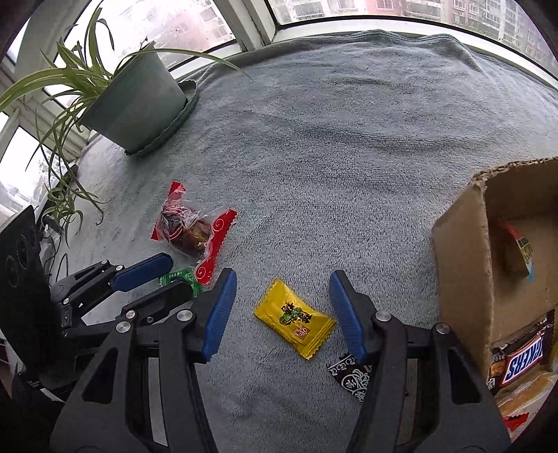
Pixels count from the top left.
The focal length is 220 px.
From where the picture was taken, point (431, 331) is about 0.062 m away.
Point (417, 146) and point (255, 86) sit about 0.190 m from each other.
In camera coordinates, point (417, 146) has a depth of 0.130 m.
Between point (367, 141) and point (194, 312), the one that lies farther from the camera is point (367, 141).
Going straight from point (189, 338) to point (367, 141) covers 0.164 m.
